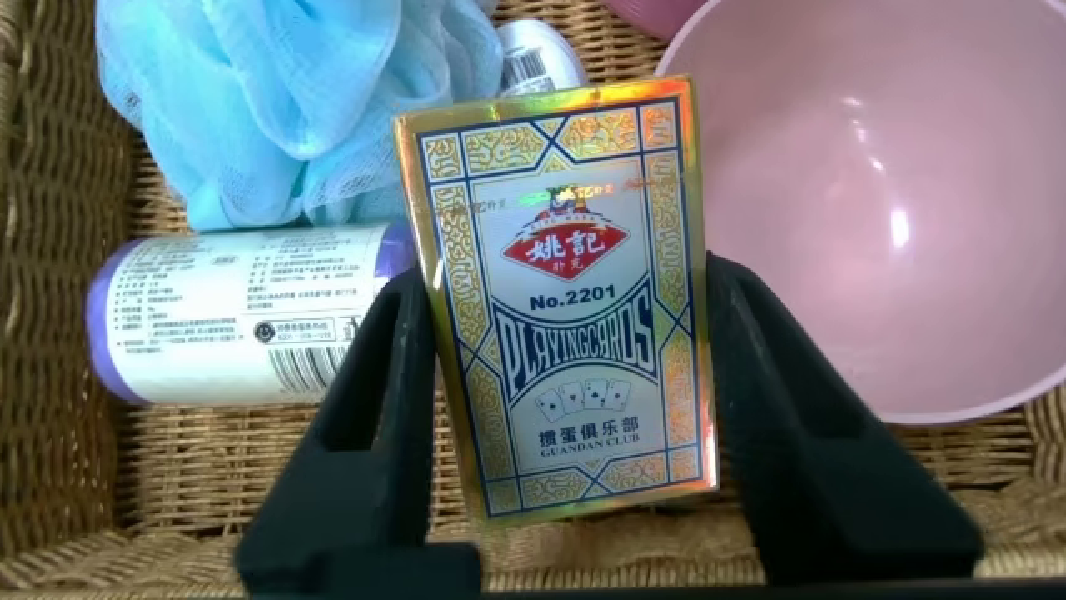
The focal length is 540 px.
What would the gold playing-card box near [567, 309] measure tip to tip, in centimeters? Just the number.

9.0

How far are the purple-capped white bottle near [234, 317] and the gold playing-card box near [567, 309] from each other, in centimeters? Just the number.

12.7

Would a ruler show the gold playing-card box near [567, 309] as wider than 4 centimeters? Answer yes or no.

Yes.

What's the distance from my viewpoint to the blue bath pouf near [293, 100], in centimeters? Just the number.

15.1

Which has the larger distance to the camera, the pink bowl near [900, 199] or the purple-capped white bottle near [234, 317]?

pink bowl

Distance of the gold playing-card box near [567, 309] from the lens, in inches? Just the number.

4.3

